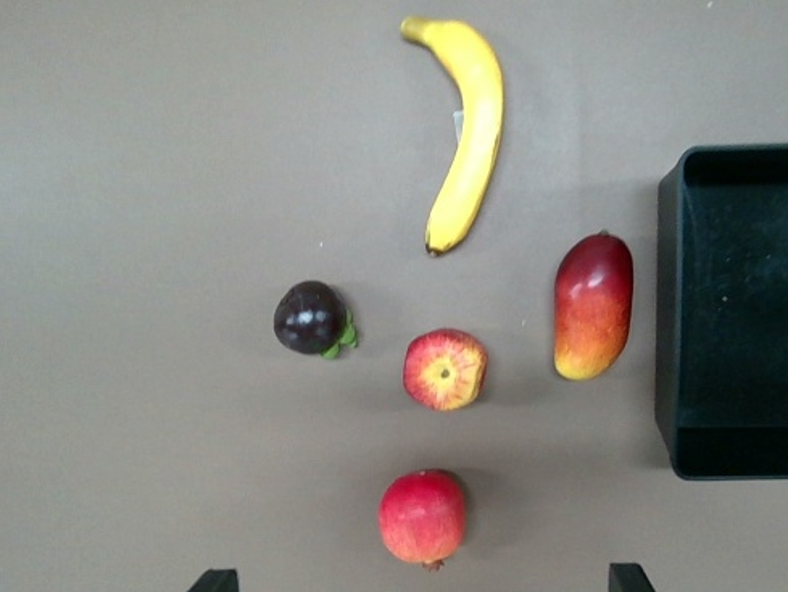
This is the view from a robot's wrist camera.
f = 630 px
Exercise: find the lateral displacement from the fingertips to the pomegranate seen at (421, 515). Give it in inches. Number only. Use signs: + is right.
-1.1
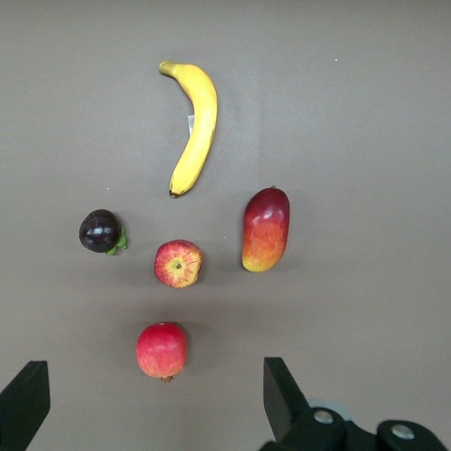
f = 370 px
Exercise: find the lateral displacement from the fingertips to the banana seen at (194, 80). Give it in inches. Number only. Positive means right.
1.0
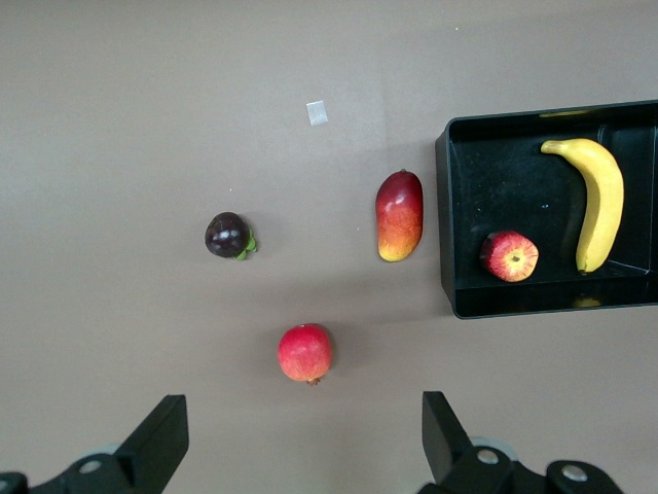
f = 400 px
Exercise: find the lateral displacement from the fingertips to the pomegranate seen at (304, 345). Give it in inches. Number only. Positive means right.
-1.1
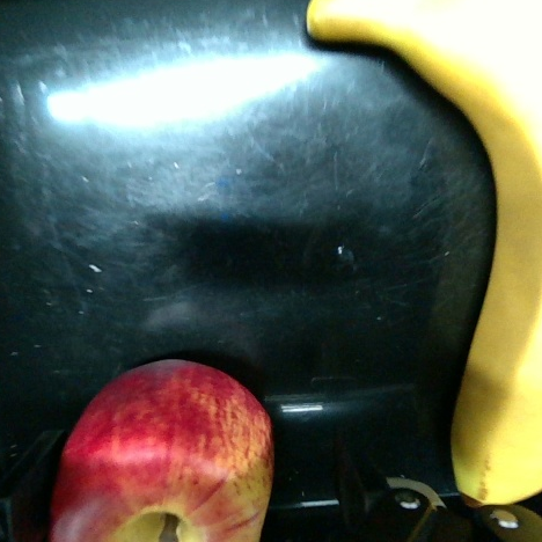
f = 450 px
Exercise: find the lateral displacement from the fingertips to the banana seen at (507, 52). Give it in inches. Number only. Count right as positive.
3.4
